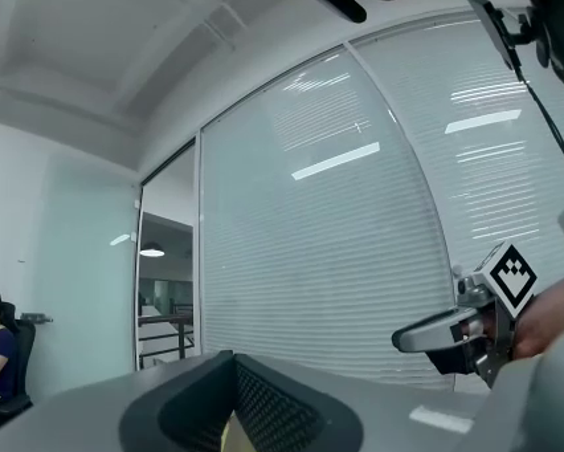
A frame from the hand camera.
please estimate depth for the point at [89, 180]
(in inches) 50.5
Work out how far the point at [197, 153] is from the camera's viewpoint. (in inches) 52.8
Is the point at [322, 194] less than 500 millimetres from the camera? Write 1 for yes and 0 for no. 0
